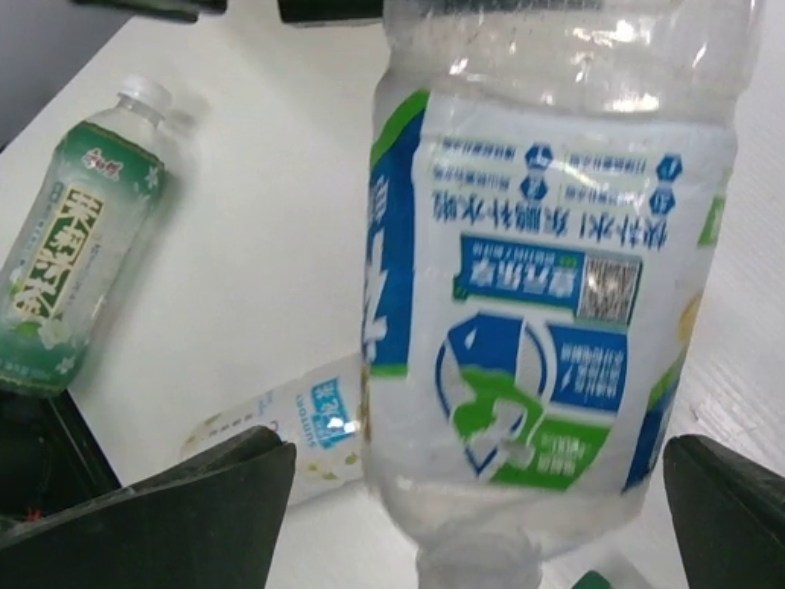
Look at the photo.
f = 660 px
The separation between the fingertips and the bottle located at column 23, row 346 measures 0.387 m.
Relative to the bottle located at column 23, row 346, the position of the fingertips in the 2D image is lower.
